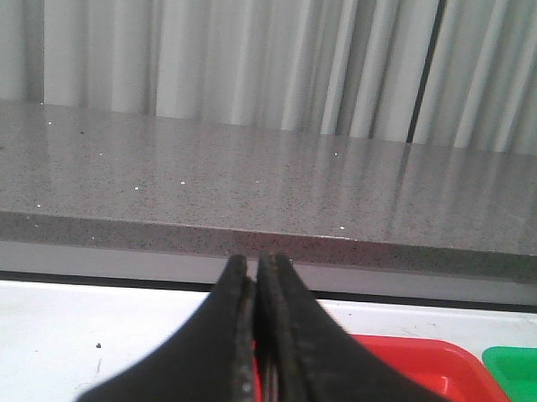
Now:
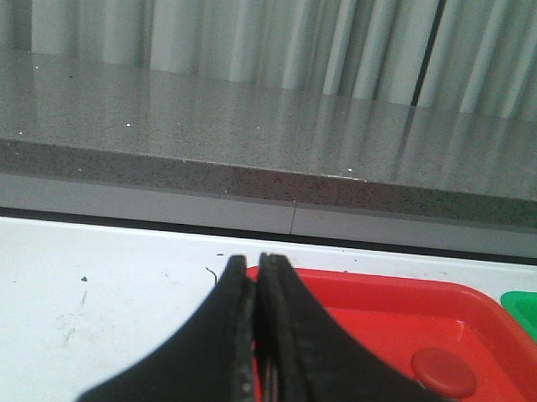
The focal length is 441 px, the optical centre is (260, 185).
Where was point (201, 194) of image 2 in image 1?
[204, 256]
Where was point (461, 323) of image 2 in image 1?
[446, 378]
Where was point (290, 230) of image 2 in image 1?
hidden
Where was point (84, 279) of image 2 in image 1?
[98, 345]
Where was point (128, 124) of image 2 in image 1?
[136, 187]
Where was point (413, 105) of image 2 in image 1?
[408, 142]
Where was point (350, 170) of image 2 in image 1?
[342, 228]
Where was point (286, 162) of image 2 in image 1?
[282, 222]
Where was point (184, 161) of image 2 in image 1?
[187, 227]
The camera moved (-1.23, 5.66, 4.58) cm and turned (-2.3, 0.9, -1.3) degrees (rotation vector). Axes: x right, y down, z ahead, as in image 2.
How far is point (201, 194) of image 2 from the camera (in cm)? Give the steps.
In image 1: (204, 256)
Lens distortion: small
Corrected for the turn = (204, 256) rotated by (2.3, -0.9, 1.3) degrees = (196, 237)
Parallax in y = 237 - 194 = 43 px
Pixels from centre = 237 - 185 = 52 px
Depth = (focal length · move down - pixels from centre · move ahead) / parallax = (441 · 5.66 - 52 · 4.58) / 43 = (2496.06 - 238.16) / 43 = 2257.9 / 43 = 52.5 cm
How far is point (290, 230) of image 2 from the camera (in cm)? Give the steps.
In image 1: hidden, so can't triangulate
Estimated depth ≈ 56.5 cm
